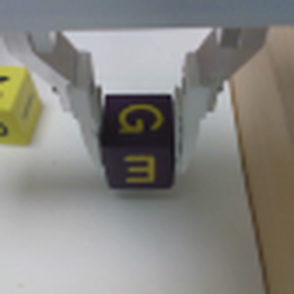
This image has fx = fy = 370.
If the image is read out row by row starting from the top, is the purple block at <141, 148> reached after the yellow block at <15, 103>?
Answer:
yes
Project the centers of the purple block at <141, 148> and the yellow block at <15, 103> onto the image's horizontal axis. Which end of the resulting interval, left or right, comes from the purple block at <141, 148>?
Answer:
right
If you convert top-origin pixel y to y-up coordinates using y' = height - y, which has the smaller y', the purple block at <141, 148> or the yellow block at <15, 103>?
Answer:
the purple block
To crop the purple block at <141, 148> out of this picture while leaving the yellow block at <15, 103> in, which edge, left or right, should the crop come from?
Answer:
right
